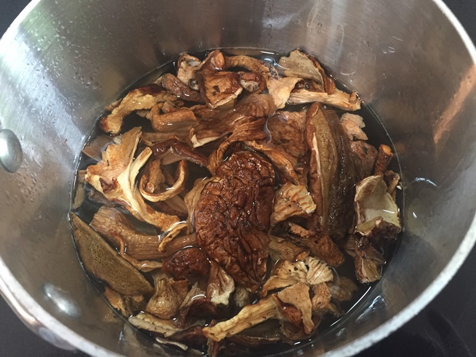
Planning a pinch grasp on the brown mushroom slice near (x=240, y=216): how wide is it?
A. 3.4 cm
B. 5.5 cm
A
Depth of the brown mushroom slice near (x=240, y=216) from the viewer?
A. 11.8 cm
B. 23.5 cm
B
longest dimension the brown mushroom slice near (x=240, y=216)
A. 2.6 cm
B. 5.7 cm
B
